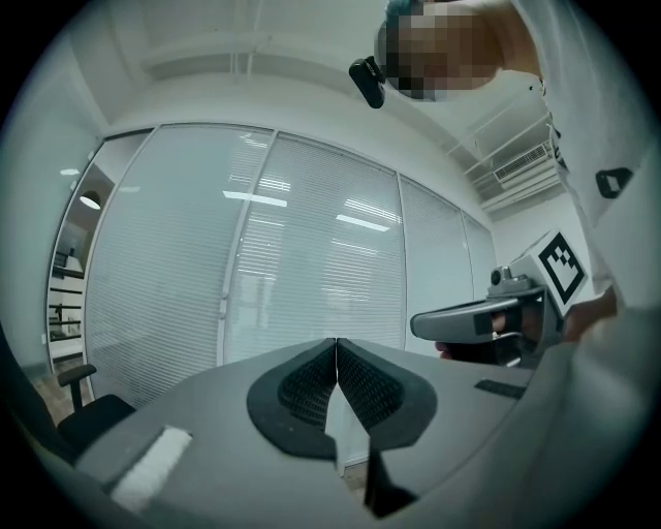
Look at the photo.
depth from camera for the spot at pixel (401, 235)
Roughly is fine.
112 centimeters
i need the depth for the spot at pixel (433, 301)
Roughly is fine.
112 centimeters
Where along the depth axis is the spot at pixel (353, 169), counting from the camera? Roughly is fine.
109 centimeters
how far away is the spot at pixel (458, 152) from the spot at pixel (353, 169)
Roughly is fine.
225 centimeters
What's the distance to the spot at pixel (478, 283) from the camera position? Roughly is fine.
147 centimeters
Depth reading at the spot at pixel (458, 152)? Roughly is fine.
178 centimeters
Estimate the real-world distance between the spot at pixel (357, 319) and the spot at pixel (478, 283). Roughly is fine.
171 centimeters
